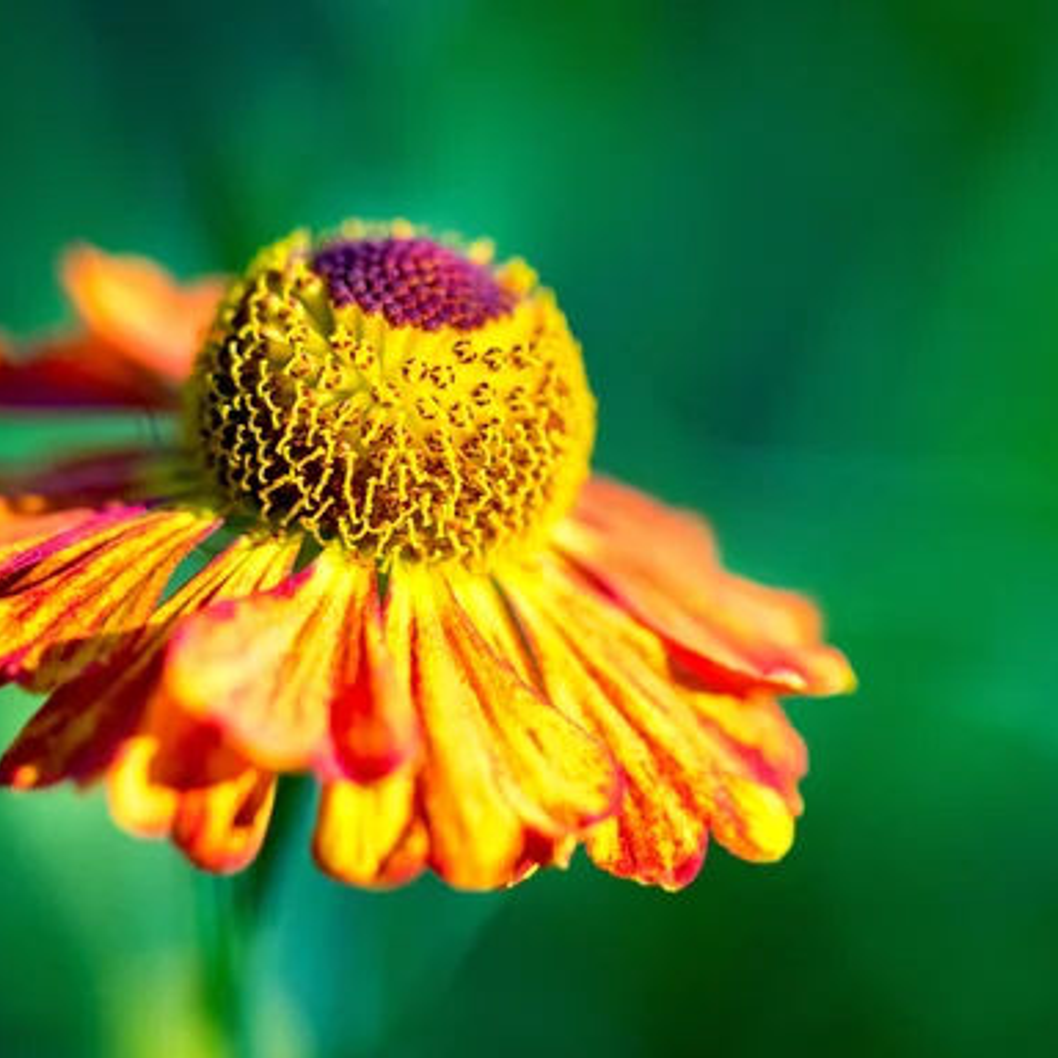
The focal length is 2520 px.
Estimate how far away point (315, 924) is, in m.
0.152
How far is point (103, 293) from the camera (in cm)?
13.7
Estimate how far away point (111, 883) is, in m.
0.160
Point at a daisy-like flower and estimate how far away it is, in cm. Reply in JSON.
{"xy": [351, 579], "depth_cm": 11.7}
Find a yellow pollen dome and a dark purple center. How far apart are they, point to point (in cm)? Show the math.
Yellow pollen dome: at (392, 398), depth ≈ 11.8 cm
Dark purple center: at (411, 282), depth ≈ 11.9 cm
Offset in the image plane ≈ 0.6 cm
Depth offset = 11.9 − 11.8 = 0.1 cm
Total distance = √(offset in the image plane² + depth offset²) = √(0.6² + 0.1²) = 0.6 cm
